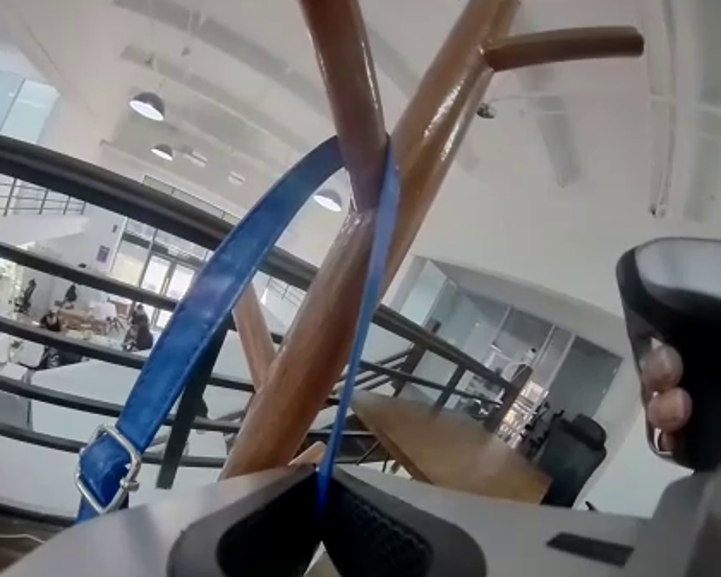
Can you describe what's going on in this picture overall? A gripper with dark jaws is in the foreground, with a blue strap with a metal buckle looped over a branching wooden stand just beyond it. Behind a dark railing is a bright, open indoor space with a white ceiling, hanging lamps and glass-walled rooms. A few people can be seen in the background at the left, and some fingers show at the right edge.
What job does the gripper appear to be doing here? Handling a strap on a wooden stand
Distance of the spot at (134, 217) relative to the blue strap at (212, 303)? 0.55 metres
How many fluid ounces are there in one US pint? 16 US fluid ounces
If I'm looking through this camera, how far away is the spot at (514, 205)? 3.47 metres
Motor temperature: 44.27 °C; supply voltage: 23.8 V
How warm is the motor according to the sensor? The motor temperature reads 44.27 °C.
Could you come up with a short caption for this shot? Blue strap on a branching wooden stand
